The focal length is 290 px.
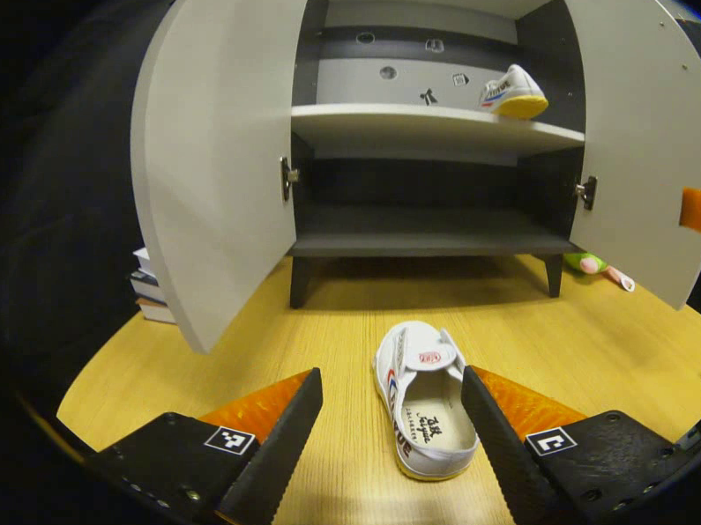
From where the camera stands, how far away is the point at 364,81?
20.22 inches

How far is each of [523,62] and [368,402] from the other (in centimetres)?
83.2

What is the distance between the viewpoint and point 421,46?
449 mm

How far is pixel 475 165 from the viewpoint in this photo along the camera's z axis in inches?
21.77

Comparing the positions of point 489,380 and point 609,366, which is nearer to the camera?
point 489,380

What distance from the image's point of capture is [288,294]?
1.641ft

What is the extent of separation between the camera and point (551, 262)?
1.302 ft

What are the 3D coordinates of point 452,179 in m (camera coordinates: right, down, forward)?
(0.225, -0.214, 0.576)

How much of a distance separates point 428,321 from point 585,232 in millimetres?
309

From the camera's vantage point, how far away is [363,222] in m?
0.488

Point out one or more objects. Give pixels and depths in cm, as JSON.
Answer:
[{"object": "light wooden floor", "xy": [332, 320], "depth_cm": 42.7}, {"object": "pale two-door shoe cabinet", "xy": [425, 122], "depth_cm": 34.1}]

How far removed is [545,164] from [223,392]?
2.262 feet

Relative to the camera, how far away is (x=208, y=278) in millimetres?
192

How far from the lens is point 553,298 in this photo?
0.415m

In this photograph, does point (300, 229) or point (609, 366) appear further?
point (300, 229)

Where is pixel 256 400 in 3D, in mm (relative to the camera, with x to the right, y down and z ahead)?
(-48, 74, 114)

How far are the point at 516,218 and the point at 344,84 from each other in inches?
20.23

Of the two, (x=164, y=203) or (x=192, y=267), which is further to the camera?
(x=192, y=267)
